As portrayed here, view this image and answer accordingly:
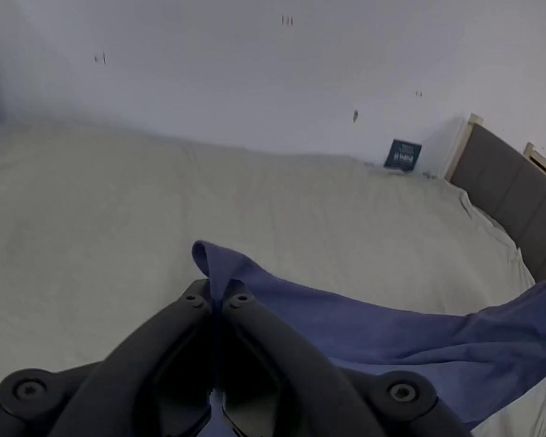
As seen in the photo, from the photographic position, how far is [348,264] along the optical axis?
0.60 m

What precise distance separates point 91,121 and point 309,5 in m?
0.93

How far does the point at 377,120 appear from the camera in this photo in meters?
1.01

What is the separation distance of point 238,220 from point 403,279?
1.397ft

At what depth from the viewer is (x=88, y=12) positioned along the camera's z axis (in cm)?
55.8

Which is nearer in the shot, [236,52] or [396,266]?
[396,266]

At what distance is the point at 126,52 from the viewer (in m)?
0.69

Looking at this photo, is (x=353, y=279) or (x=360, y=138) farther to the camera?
(x=360, y=138)

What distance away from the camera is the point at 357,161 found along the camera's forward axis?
1.07 metres

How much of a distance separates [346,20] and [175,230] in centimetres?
87.1

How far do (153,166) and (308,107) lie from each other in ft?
1.95

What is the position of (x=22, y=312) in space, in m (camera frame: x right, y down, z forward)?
(-0.394, 0.186, 0.295)

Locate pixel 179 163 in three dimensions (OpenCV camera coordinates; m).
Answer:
(-0.283, -0.165, 0.762)

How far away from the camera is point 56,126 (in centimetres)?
72.0

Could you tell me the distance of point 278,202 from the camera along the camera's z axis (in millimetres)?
723

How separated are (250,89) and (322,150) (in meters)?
0.39

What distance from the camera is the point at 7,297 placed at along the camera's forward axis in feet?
0.97

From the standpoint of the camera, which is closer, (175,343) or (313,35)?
(175,343)

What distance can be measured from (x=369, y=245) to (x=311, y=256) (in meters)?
0.18

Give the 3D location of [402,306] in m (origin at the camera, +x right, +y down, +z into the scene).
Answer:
(0.287, 0.201, 0.540)

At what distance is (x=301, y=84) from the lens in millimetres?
871
